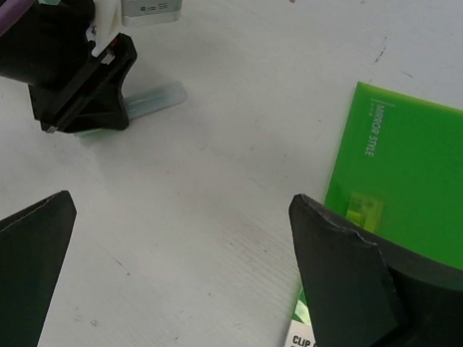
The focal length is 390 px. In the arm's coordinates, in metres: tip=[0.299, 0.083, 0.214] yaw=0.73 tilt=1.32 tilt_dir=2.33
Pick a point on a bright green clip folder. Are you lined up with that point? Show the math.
Bright green clip folder: at (427, 174)
Spot straight below the gripper: (219, 277)
Gap right in the picture: about 0.181 m
Gap up in the picture: about 0.082 m
Picture right, in the arm's axes = (cos(yaw), sin(yaw)) = (cos(0.73), sin(0.73)) = (0.745, 0.667)
Picture up, in the arm's axes = (-sin(yaw), cos(yaw)) = (-0.667, 0.745)
Move = gap right * picture right + gap up * picture up = 0.181 * (0.745, 0.667) + 0.082 * (-0.667, 0.745) = (0.080, 0.182) m
Goal = tip + move = (0.299, 0.083) + (0.080, 0.182) = (0.379, 0.265) m
Length of the move = sqrt(0.080^2 + 0.182^2) = 0.199 m
Lined up (within 0.02 m)? 0.199 >= 0.02, so no
